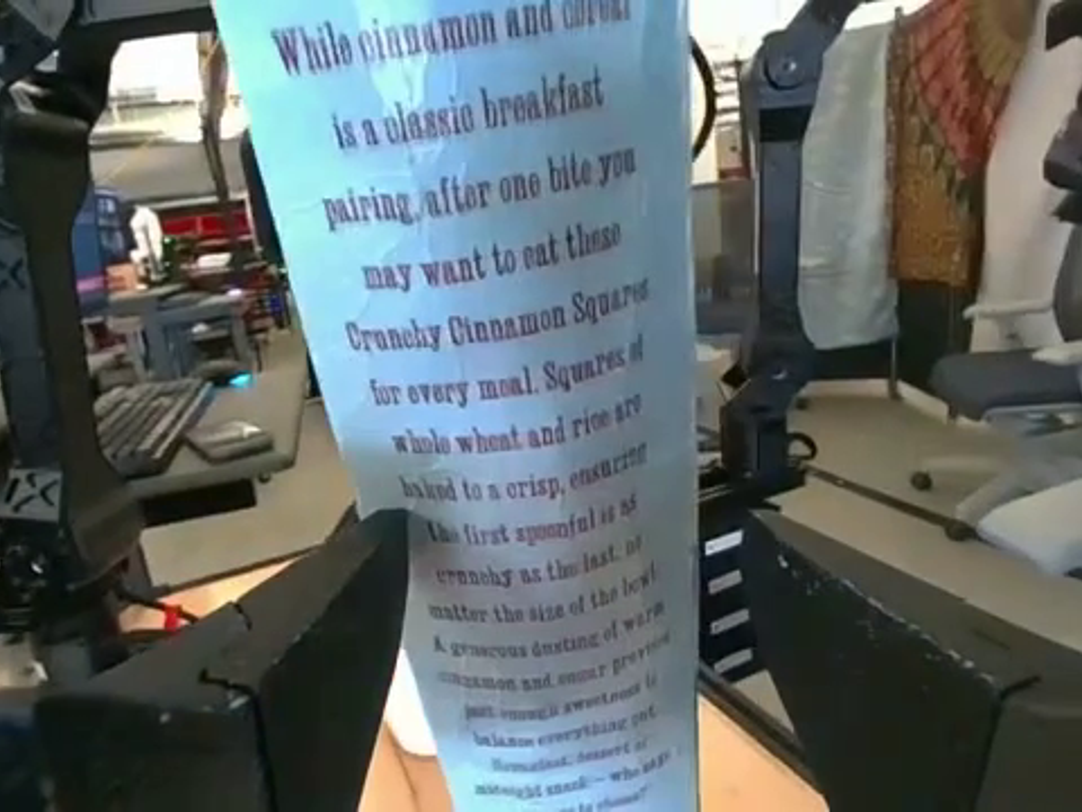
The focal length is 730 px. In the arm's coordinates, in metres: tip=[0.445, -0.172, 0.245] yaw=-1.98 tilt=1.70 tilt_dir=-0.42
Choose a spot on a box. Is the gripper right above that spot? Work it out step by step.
Box: at (539, 675)
Spot straight below the gripper: (579, 540)
Offset right in the image ≈ -0.009 m
Offset up in the image ≈ 0.008 m (measured parallel to the ground, though from here the point appears below the landing spot)
Image right, in the arm's axes = (cos(yaw), sin(yaw)) = (cos(-1.98), sin(-1.98)) = (-0.398, -0.917)
Image up, in the arm's axes = (-sin(yaw), cos(yaw)) = (0.917, -0.398)
Move = offset right × image right + offset up × image up = -0.009 × (-0.398, -0.917) + 0.008 × (0.917, -0.398) = (0.011, 0.005) m
Target = tip + move = (0.445, -0.172) + (0.011, 0.005) = (0.456, -0.167) m
Distance to move = √(0.011² + 0.005²) = 0.012 m
Lined up (within 0.02 m)? 0.012 < 0.02, so yes
